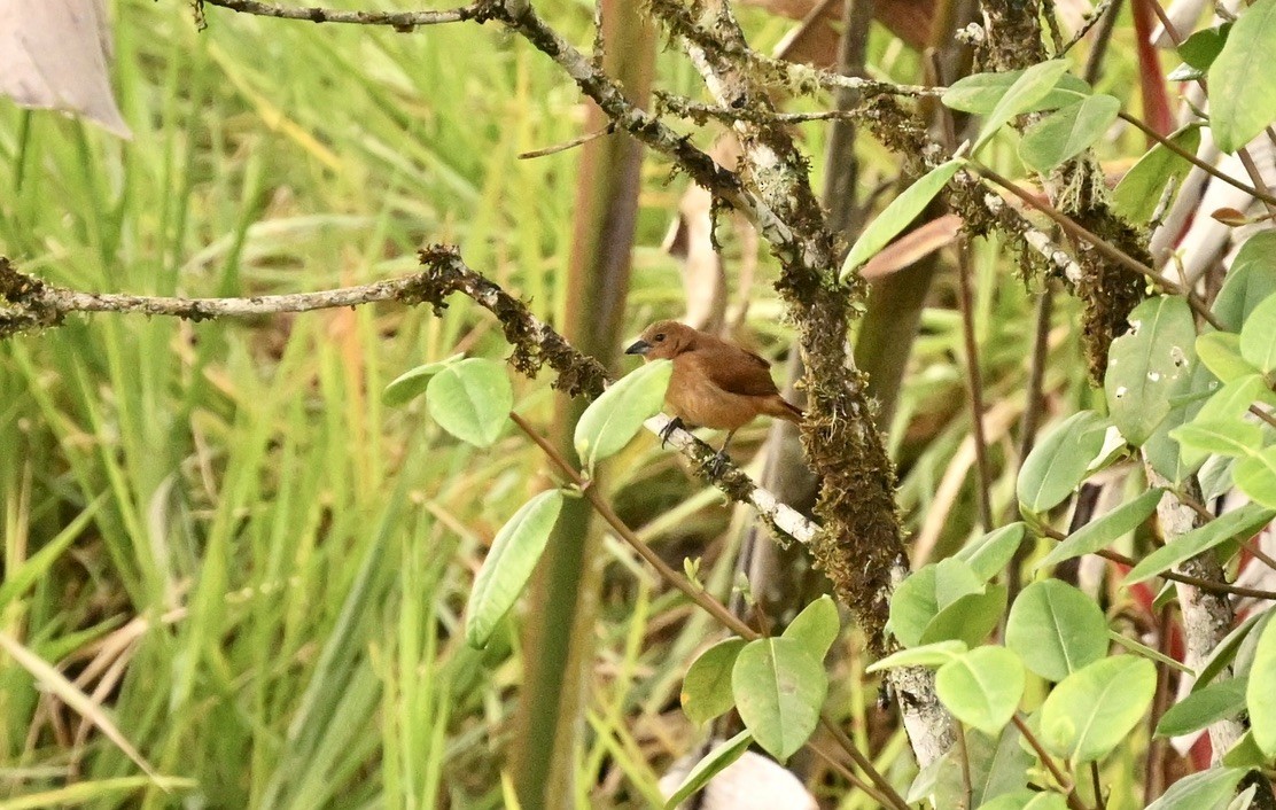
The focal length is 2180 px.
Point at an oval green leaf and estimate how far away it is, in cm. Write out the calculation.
Pixel: (510, 566)
Edges: (467, 643), (551, 490)
Size in pixels = sqrt((551 - 467)^2 + (643 - 490)^2) = 175 px
Real size: about 12.4 cm
Distance from the camera = focal length * real size / size in pixels = 2180 * 12.4 / 175 = 154.5 cm
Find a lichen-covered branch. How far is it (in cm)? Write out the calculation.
Pixel: (1198, 601)
Edges: (1150, 466), (1229, 749)
Size in pixels = sqrt((1229 - 1150)^2 + (749 - 466)^2) = 294 px
Real size: about 24.2 cm
Distance from the camera = focal length * real size / size in pixels = 2180 * 24.2 / 294 = 179.4 cm
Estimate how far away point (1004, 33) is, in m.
1.834
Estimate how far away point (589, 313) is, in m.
2.224
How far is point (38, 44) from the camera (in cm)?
180.7
